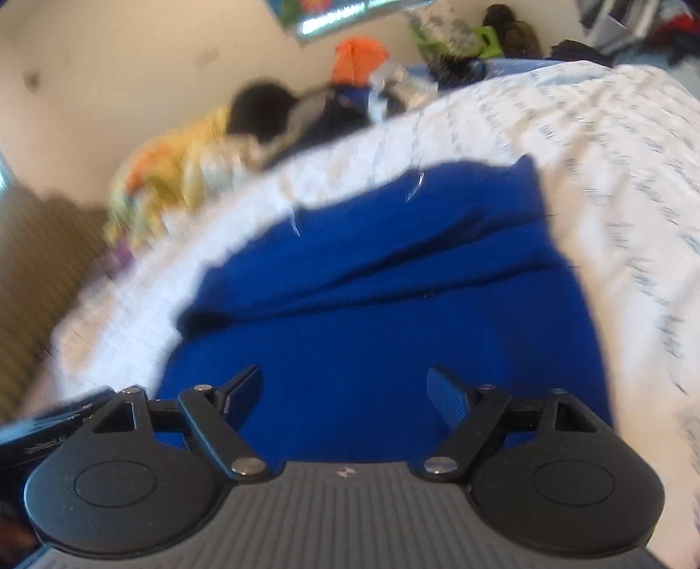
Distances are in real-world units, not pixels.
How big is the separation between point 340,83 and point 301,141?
61.1 centimetres

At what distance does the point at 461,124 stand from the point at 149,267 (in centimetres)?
72.1

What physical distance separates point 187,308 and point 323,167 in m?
0.39

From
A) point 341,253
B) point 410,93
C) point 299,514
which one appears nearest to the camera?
point 299,514

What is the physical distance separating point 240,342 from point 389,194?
0.24m

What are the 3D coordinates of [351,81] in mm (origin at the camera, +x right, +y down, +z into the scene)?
(23, -884, 1161)

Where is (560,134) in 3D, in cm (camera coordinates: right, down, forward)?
(27.8, -20.7, 32.1)

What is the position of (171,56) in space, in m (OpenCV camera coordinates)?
(-1.172, -1.591, 1.523)

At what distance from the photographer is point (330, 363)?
24.0cm

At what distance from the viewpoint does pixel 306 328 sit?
28.1 centimetres

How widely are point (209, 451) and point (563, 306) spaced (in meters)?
0.20

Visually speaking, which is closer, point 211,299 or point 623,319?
point 623,319

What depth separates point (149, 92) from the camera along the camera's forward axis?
1.61m

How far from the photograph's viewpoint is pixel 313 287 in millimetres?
302

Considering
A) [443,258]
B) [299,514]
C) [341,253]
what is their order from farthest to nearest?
[341,253]
[443,258]
[299,514]

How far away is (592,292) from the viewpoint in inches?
6.87

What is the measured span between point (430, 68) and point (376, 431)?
0.99 meters

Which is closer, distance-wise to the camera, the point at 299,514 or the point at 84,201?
the point at 299,514

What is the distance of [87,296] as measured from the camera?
2.967ft

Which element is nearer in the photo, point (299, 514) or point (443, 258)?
point (299, 514)

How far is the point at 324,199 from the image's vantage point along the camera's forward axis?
47.5cm

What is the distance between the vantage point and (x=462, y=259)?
0.797 feet

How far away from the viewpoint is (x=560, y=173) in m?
0.27
